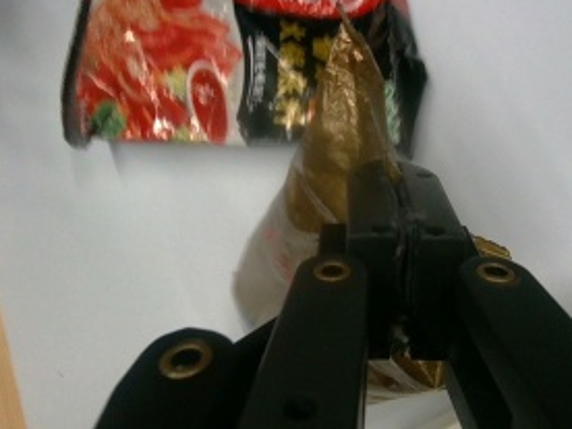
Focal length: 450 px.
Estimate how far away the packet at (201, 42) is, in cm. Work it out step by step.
Physical span ≈ 21.3 cm
Edges: (72, 39), (414, 48)
Span in the image = √((414 - 72)² + (48 - 39)²) = 342 px
Depth = focal length · physical span / span in the image = 450 · 21.3 / 342 = 28.0 cm
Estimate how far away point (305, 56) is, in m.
0.283
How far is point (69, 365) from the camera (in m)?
0.247
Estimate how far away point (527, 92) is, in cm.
30.5
